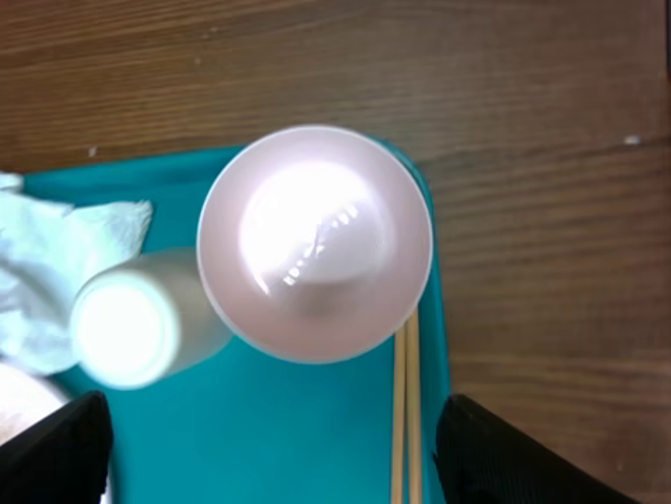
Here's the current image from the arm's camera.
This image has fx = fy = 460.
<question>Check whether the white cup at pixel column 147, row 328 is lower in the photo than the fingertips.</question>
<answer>no</answer>
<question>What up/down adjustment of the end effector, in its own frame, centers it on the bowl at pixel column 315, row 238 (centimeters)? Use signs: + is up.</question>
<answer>-3.6</answer>
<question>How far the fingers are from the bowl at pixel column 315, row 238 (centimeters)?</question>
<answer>18.6</answer>
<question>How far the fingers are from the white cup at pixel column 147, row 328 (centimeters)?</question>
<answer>12.7</answer>
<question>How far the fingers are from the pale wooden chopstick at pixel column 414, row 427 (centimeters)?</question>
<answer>20.8</answer>
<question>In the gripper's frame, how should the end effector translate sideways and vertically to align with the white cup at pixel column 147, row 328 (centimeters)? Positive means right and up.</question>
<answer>(-5.8, -4.8)</answer>
